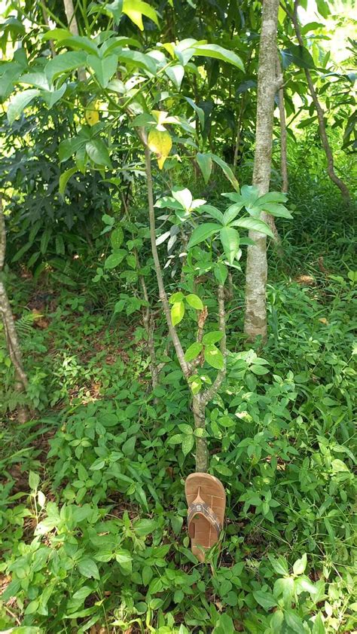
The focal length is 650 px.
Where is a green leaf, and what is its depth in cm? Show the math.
Position in the image: (218, 53)
Edge pixels: (192, 45), (242, 62)
Size in pixels = √((242 − 192)² + (62 − 45)²) = 53 px
Physical size ≈ 13.9 cm
Distance from the camera = focal length × physical size / size in pixels = 650 × 13.9 / 53 = 170.5 cm
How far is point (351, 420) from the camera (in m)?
2.549
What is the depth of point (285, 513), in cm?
232.9
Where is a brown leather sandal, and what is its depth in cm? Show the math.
Position in the image: (204, 511)
Edge pixels: (203, 561), (205, 473)
Size in pixels = √((205 − 203)² + (561 − 473)²) = 88 px
Physical size ≈ 29.0 cm
Distance from the camera = focal length × physical size / size in pixels = 650 × 29.0 / 88 = 214.2 cm
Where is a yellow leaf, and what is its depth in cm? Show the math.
Position in the image: (160, 145)
Edge pixels: (157, 128), (162, 168)
Size in pixels = √((162 − 157)² + (168 − 128)²) = 40 px
Physical size ≈ 10.7 cm
Distance from the camera = focal length × physical size / size in pixels = 650 × 10.7 / 40 = 173.9 cm
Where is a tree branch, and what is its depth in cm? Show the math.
Position in the image: (157, 262)
Edge pixels: (139, 131), (187, 378)
Size in pixels = √((187 − 139)² + (378 − 131)²) = 252 px
Physical size ≈ 82.9 cm
Distance from the camera = focal length × physical size / size in pixels = 650 × 82.9 / 252 = 213.8 cm
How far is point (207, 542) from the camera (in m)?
2.195
